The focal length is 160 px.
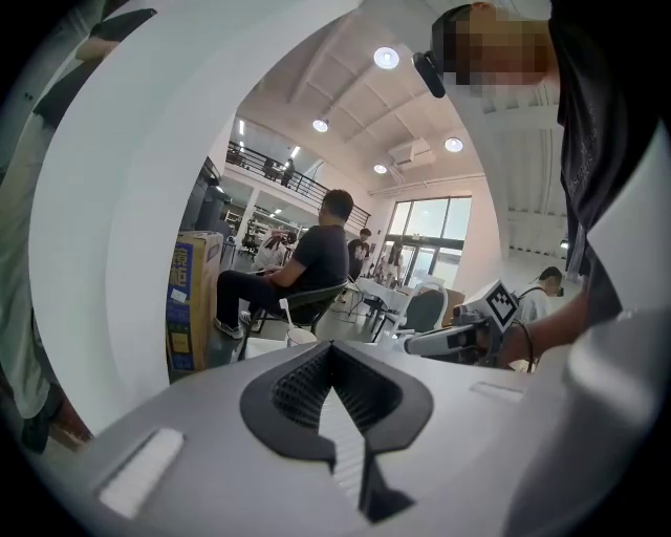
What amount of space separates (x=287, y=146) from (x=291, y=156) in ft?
1.42

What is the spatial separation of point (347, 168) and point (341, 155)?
579 millimetres

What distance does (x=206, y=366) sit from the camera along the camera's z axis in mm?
665

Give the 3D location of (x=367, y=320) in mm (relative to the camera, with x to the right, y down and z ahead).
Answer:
(590, 953, 2626)

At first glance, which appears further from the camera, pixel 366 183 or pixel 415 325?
pixel 366 183

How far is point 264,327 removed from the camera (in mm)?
1343

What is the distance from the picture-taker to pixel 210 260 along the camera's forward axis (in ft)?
2.30

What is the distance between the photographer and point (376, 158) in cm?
570.0

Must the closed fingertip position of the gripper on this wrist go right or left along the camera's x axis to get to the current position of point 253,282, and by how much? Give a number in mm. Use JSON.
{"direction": "left", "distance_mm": 447}

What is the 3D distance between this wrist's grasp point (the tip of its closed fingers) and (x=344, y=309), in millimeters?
2849

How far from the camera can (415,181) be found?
211.85 inches

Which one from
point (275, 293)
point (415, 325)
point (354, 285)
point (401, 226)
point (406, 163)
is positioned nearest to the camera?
point (275, 293)

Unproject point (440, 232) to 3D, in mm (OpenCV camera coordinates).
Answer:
(3804, -1179, 4924)

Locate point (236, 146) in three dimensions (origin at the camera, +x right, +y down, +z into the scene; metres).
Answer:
(-3.372, -4.158, 4.222)

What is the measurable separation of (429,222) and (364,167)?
3573 millimetres

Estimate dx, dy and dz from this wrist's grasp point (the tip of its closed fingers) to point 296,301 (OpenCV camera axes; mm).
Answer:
(-192, 125, 651)

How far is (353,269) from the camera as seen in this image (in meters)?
3.16

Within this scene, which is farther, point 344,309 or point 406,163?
point 406,163

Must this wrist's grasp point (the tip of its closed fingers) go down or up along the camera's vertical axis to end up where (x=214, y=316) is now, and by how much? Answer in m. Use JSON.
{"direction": "down", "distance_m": 0.360}

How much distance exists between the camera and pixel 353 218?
7017 mm

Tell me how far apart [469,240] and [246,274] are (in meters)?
5.56

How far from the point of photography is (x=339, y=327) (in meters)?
2.04

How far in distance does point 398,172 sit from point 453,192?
93.21 inches

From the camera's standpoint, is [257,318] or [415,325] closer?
[257,318]

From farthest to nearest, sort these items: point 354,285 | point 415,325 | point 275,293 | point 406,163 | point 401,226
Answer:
1. point 401,226
2. point 406,163
3. point 354,285
4. point 415,325
5. point 275,293

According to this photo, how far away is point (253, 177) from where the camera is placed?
193.55 inches

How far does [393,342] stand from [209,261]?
2.949 feet
